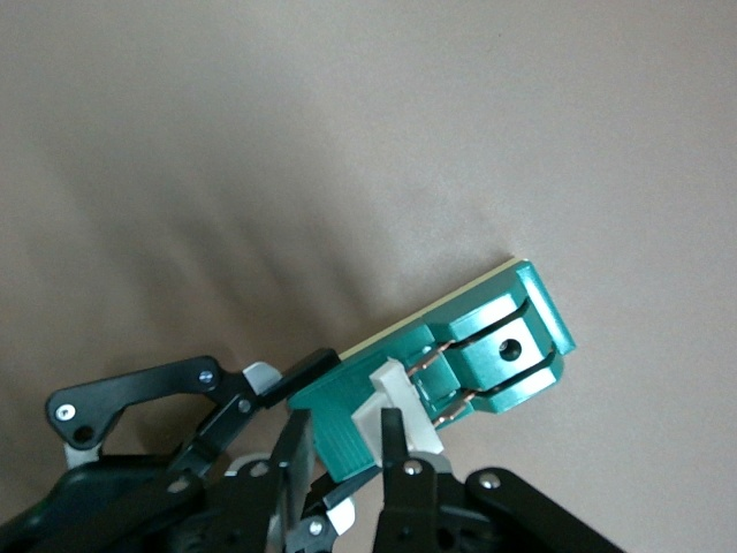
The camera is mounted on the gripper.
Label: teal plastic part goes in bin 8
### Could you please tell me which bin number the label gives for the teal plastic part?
The label says it goes in bin 8.

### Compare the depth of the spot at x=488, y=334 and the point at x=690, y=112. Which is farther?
The point at x=690, y=112.

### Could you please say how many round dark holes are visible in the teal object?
One round hole

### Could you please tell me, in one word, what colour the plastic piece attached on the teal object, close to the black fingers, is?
White

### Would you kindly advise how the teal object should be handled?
Hold it gently by its solid plastic body and avoid pressing on the thin copper-coloured parts.

